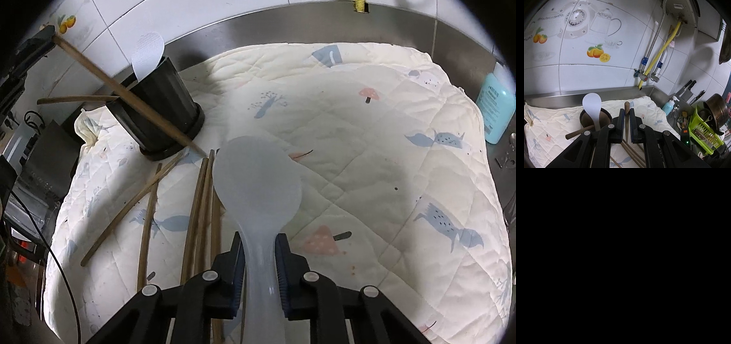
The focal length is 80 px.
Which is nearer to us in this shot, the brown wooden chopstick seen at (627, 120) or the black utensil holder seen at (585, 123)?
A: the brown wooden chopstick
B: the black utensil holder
A
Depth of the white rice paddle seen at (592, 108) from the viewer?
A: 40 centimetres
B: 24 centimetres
B
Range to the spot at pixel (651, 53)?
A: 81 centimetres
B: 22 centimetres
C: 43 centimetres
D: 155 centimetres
C
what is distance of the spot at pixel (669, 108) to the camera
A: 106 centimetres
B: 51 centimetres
B
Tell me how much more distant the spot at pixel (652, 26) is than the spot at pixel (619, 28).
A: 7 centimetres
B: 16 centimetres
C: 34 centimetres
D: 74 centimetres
A
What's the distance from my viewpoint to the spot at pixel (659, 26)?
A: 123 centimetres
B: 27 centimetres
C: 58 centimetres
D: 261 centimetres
B
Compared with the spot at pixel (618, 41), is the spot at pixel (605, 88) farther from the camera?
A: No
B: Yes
B
